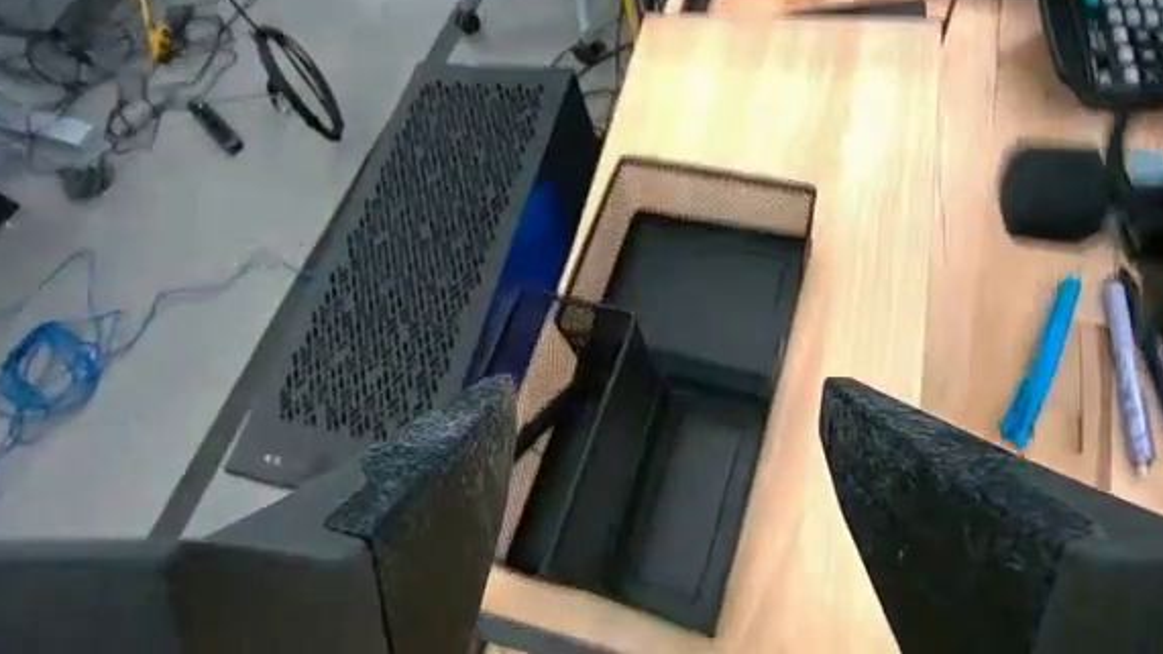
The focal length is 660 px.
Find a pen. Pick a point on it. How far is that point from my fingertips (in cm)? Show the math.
Where the fingertips would meet: at (675, 409), depth ≈ 11.0 cm
Pen: at (1135, 420), depth ≈ 42.0 cm
Ahead = object depth - fingertip depth = 42.0 - 11.0 = 31.0 cm
Right of the fingertips ≈ 32.6 cm
Down from the fingertips ≈ 6.2 cm
Straight-line distance = √(ahead² + right² + down²) = √(31.0² + 32.6² + 6.2²) = 45.4 cm
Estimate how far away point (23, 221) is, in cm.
178.6
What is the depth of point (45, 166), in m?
1.844
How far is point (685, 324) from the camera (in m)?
0.353
